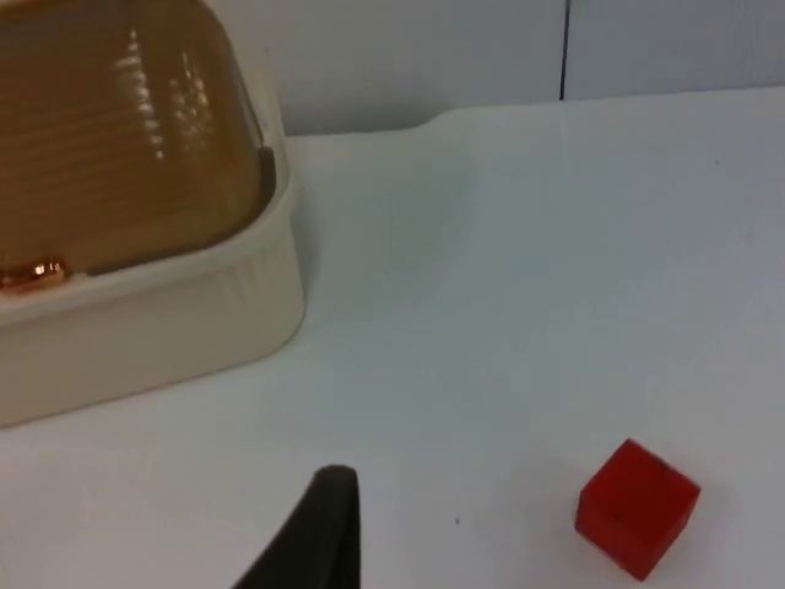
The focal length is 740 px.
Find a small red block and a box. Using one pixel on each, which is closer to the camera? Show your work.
Small red block: pixel (637, 508), depth ≈ 43.1 cm
Box: pixel (147, 333), depth ≈ 52.7 cm
Comparison: 43.1 < 52.7
Closer: small red block
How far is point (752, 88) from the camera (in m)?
0.75
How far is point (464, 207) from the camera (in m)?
0.69
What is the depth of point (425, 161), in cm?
74.1
